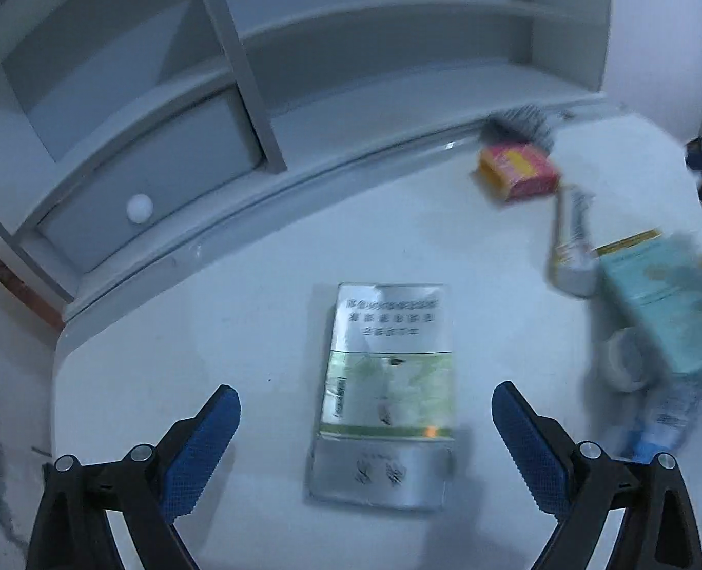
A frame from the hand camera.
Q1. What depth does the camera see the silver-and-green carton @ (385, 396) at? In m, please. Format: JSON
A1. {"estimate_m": 0.120}

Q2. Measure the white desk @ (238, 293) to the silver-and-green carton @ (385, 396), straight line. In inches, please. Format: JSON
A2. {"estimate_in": 4.2}

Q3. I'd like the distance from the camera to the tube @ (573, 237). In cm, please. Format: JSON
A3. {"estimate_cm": 15.2}

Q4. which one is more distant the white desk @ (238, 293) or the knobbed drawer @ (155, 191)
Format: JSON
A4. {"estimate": "knobbed drawer"}

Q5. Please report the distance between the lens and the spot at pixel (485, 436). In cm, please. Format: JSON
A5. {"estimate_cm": 11.2}

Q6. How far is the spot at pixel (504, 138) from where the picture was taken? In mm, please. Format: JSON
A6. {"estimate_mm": 225}

